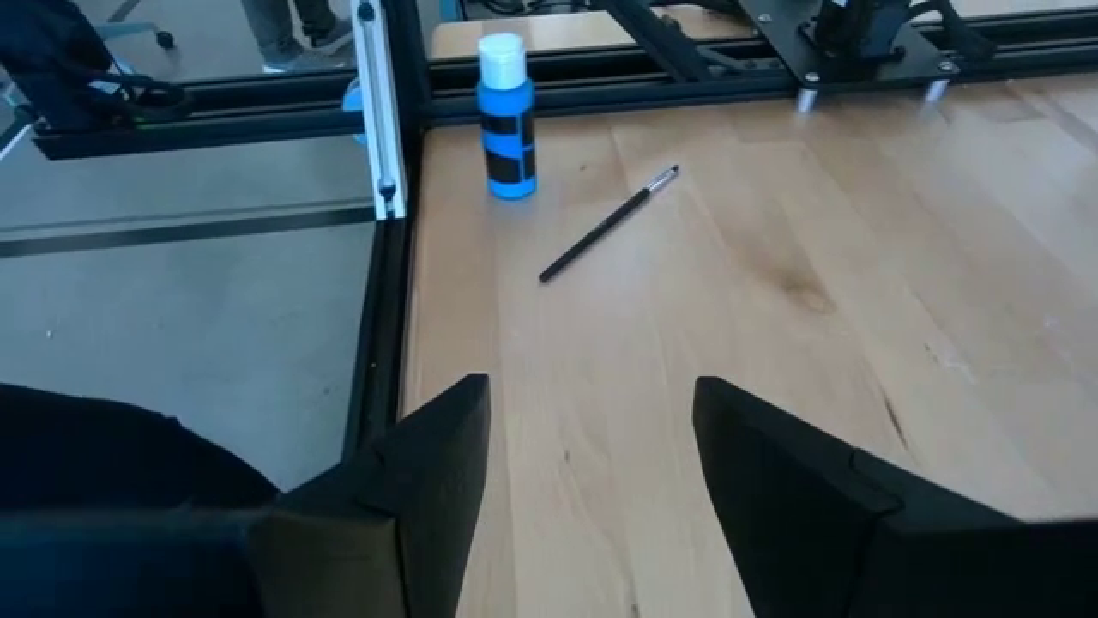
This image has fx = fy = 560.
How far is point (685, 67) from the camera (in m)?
0.42
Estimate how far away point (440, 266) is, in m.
0.34
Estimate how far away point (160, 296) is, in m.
1.46
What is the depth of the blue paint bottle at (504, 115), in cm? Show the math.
Real size ~ 3.0 cm
Edges: (481, 116), (531, 115)
Size in the image = sqrt((531 - 481)**2 + (116 - 115)**2) = 50 px
Depth = focal length * real size / size in the image = 560 * 3.0 / 50 = 33.6 cm
